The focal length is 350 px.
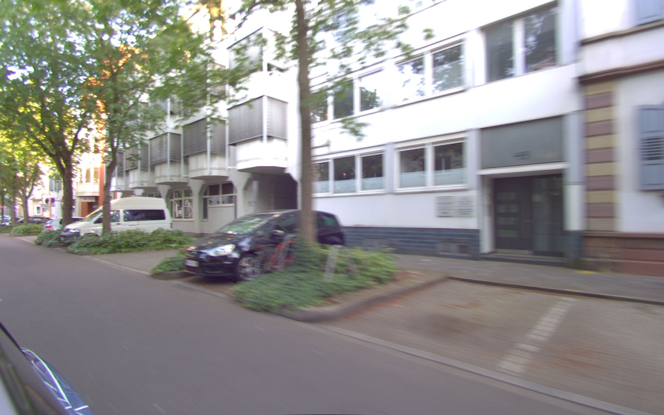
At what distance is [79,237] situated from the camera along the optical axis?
15671mm

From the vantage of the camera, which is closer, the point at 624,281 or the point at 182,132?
the point at 624,281

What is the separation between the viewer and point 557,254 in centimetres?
942

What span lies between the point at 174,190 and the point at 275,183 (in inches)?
352

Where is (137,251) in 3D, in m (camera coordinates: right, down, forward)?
(-7.77, 1.81, 14.18)

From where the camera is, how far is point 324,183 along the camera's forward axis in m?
14.0

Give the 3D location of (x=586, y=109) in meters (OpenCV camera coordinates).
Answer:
(6.10, -2.22, 8.11)

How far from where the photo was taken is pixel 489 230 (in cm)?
1023

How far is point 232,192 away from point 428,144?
1163 centimetres

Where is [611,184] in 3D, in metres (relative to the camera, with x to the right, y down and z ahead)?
(6.41, -0.47, 7.77)

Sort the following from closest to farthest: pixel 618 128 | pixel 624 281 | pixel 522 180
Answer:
pixel 624 281, pixel 618 128, pixel 522 180

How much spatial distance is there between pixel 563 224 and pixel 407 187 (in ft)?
14.6

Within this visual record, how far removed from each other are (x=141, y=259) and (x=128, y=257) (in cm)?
121

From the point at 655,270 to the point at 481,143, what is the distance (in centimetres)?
472

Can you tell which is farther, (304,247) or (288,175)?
(288,175)

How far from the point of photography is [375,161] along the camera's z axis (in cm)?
1660

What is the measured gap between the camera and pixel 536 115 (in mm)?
8896

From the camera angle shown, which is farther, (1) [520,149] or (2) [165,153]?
(2) [165,153]

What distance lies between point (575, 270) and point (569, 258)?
1229 mm

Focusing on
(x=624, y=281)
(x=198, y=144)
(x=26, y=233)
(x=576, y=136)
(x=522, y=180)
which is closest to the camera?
(x=624, y=281)

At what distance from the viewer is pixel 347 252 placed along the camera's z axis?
6732 millimetres

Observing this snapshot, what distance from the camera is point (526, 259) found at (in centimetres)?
905

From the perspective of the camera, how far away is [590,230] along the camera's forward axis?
8.05 meters
